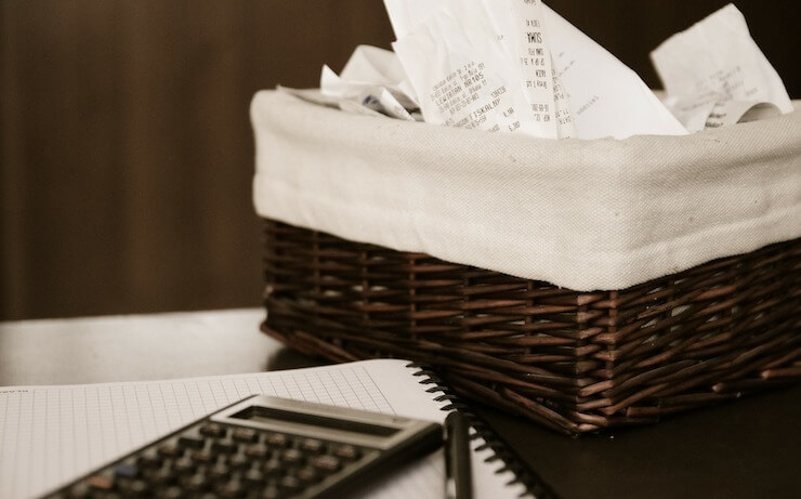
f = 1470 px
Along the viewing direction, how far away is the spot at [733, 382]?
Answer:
Estimated at 25.6 inches.
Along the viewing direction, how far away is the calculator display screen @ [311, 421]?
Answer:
Estimated at 22.4 inches.
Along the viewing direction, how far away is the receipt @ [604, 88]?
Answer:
Estimated at 27.0 inches.
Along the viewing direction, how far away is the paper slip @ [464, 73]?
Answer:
Estimated at 25.8 inches.
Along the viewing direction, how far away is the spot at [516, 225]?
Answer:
Estimated at 24.1 inches.
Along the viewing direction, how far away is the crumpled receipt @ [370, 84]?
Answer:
Estimated at 28.8 inches.
